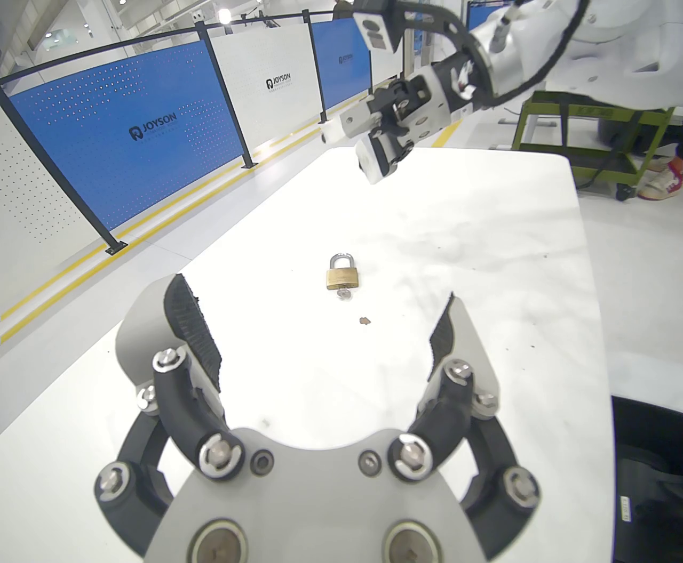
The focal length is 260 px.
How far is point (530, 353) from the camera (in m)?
0.250
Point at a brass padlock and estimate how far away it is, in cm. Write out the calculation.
Location: (340, 278)
Endpoints: (327, 272), (356, 269)
Apparent span = √((356 − 327)² + (272 − 269)²) = 29 px
Actual span ≈ 4.2 cm
Distance from the camera = focal length × actual span ÷ apparent span = 260 × 4.2 ÷ 29 = 37.7 cm
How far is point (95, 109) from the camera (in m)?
1.456
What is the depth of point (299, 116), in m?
2.910
